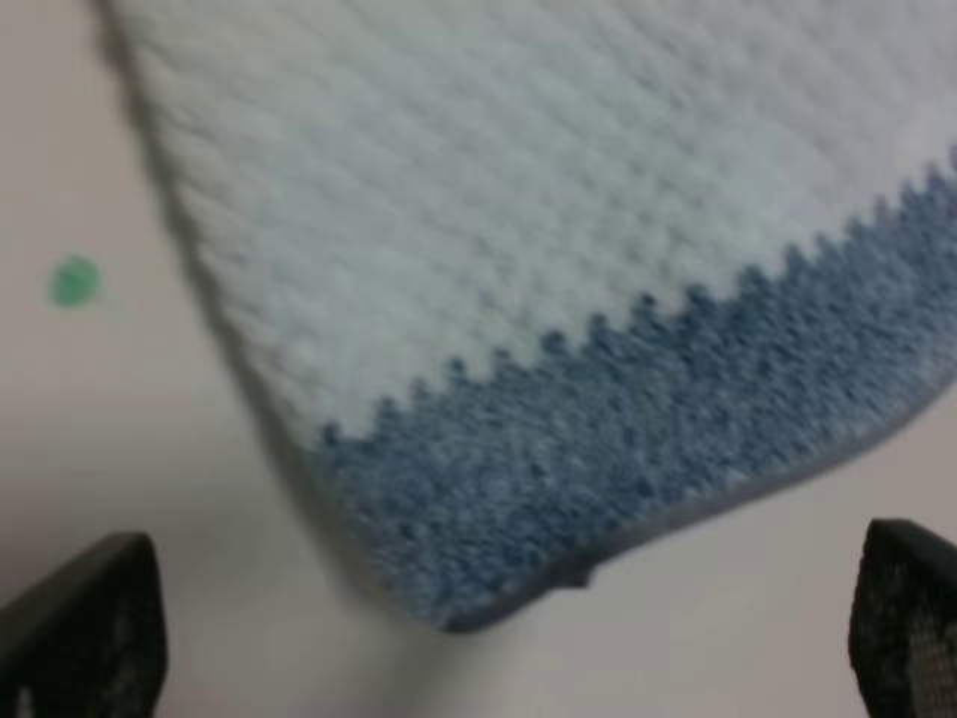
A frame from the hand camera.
Still short of the towel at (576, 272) after the jaws advance 3 cm straight ahead?
=> Yes.
To center the towel on the gripper's axis, what sideways and vertical motion is required?
=> Right by 1.4 cm, then up by 2.9 cm.
